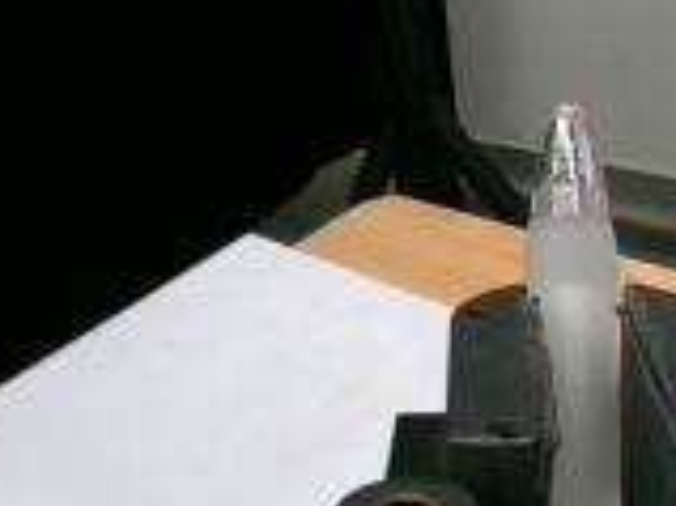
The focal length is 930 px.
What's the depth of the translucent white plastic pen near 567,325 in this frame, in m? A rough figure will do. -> 0.09 m
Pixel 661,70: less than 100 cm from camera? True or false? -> False
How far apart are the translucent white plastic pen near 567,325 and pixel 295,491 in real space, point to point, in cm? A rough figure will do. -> 28 cm
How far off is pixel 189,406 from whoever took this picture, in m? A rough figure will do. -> 0.43 m
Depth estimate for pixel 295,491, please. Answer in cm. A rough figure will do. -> 36 cm
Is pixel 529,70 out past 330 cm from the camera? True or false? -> False
